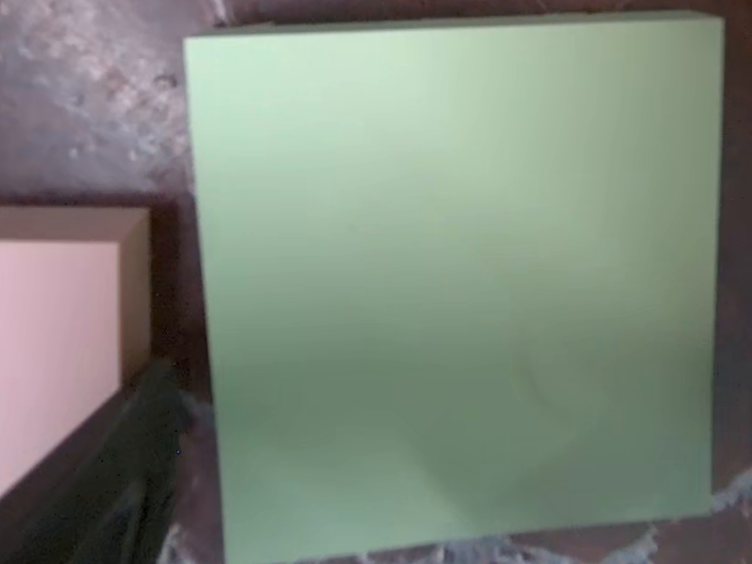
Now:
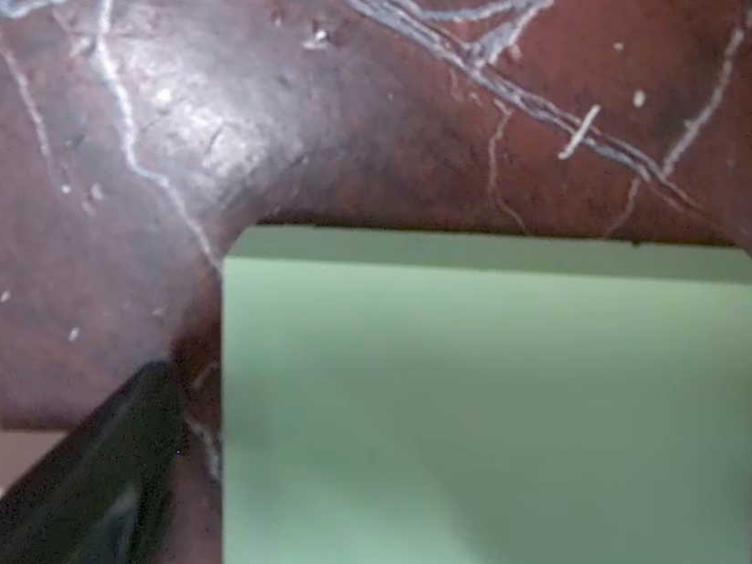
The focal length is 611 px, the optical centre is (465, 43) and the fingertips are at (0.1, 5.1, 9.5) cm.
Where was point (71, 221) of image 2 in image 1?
out of view
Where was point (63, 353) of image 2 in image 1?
[64, 122]
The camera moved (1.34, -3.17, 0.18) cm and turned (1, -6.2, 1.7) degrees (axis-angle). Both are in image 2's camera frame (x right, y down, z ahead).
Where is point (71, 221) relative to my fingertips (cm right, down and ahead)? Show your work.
Match in image 1: out of view, so can't triangulate
Depth by eye ≈ 9.5 cm
Right of the camera ≈ -6.2 cm
Down from the camera ≈ 2.6 cm
Offset = (right, down, depth) - fingertips = (-6.2, 2.6, 9.5) - (0.1, 5.1, 9.5) = (-6.3, -2.5, 0.0) cm
Between the fingers? no
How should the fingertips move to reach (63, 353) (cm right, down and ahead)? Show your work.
Match in image 1: (64, 122)
Lens distortion: small
With the camera's turn undone = (64, 122) rotated by (-1, 6.2, -1.7) degrees = (154, 138)
Shift in y = 138 - 353 = -215 px
Pixels from centre = 138 - 43 = 95 px
Depth = (focal length × move down - pixels from centre × move ahead) / shift = (611 × (-3.17) - 95 × 0.18) / (-215) = (-1936.87 - 17.1) / (-215) = -1953.97 / (-215) = 9.1 cm
Right of the camera ≈ -6.0 cm
Down from the camera ≈ 4.3 cm
Offset = (right, down, depth) - fingertips = (-6.0, 4.3, 9.1) - (0.1, 5.1, 9.5) = (-6.1, -0.8, -0.4) cm
Between the fingers? no
